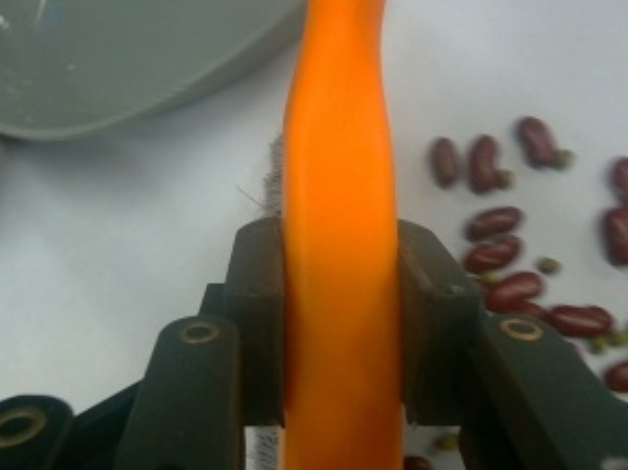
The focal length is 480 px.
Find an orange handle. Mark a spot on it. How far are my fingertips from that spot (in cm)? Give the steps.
Where the fingertips would meet: at (333, 300), depth ≈ 11.2 cm
Orange handle: at (343, 433), depth ≈ 7.8 cm
Ahead = object depth − fingertip depth = 7.8 − 11.2 = -3.4 cm
Right of the fingertips ≈ -0.1 cm
Down from the fingertips ≈ 1.9 cm
Total distance = √(ahead² + right² + down²) = √((-3.4)² + (-0.1)² + 1.9²) = 3.9 cm
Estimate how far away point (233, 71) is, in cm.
15.5
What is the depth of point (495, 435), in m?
0.068
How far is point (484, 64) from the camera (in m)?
0.147
